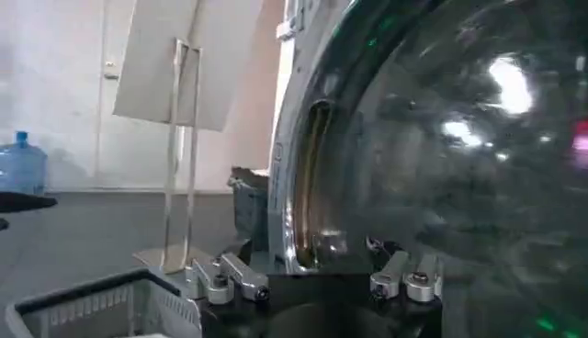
Of the two, the surface at (190, 19) and the surface at (225, 69), which one is farther back? the surface at (225, 69)
Of the two, the surface at (145, 94) and the surface at (205, 105), which one is farther back? the surface at (205, 105)
Of the two, the surface at (327, 284) and the surface at (181, 101), which one is farther back? the surface at (181, 101)
